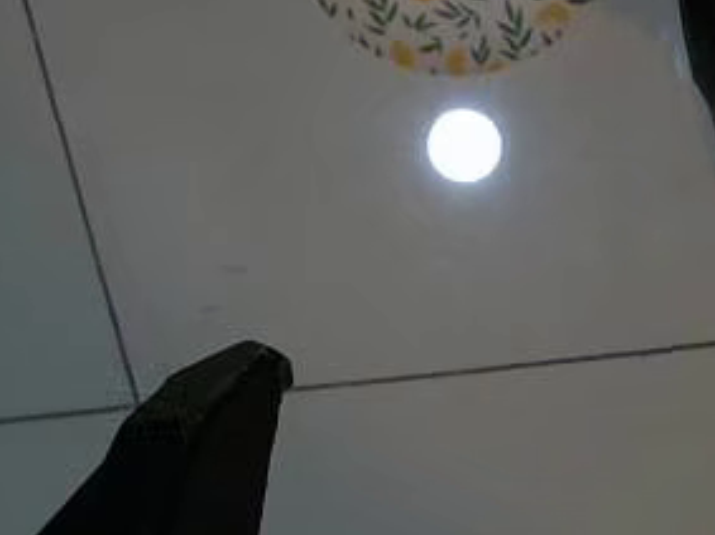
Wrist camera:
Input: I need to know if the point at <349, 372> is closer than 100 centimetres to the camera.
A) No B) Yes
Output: B
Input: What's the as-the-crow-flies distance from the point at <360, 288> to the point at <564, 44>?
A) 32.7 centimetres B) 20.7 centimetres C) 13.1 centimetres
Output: B
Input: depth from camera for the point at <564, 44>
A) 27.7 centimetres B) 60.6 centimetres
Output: B
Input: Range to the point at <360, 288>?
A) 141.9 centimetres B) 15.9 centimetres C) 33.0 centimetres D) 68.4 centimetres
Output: D
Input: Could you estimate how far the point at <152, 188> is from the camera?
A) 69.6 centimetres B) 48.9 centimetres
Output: A
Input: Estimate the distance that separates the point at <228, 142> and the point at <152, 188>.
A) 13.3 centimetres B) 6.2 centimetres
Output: B
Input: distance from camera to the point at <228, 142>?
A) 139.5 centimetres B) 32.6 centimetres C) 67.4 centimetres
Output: C
